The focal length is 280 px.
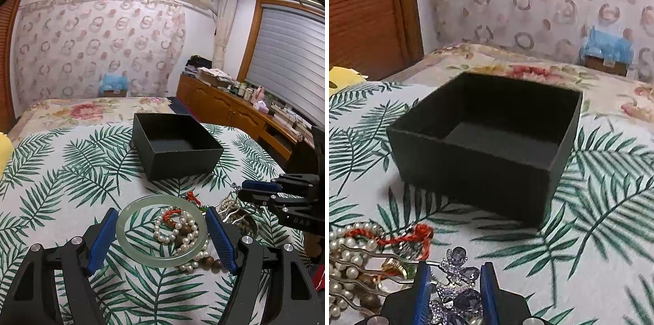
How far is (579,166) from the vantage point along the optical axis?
0.25 metres

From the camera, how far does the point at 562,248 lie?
0.18m

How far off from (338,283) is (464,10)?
226.3cm

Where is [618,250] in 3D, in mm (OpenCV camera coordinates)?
(94, 60, 179)

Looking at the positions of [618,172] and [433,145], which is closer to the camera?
[433,145]

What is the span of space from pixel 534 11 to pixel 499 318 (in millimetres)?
2139

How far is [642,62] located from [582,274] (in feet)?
6.71

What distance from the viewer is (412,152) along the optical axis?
0.671 ft

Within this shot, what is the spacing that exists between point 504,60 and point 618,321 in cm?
135.9

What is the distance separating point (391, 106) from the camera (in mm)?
359

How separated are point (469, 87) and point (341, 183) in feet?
0.54

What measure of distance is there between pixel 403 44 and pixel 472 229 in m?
1.36

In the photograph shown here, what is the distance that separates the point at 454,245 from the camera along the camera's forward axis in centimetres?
18.6

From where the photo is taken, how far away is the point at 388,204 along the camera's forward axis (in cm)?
21.7

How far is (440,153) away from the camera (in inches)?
7.51

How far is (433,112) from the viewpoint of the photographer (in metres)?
0.26

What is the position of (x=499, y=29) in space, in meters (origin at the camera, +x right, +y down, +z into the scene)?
(0.092, -1.043, 2.007)

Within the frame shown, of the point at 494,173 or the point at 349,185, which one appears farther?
the point at 349,185

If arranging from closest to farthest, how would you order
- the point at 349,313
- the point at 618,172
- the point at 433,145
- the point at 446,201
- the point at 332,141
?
1. the point at 349,313
2. the point at 433,145
3. the point at 446,201
4. the point at 618,172
5. the point at 332,141

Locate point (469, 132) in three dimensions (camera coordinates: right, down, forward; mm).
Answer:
(-23, -32, 292)

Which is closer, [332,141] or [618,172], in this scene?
[618,172]

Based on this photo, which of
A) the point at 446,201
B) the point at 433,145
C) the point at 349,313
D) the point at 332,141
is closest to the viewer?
the point at 349,313

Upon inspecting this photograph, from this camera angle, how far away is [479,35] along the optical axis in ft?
6.84
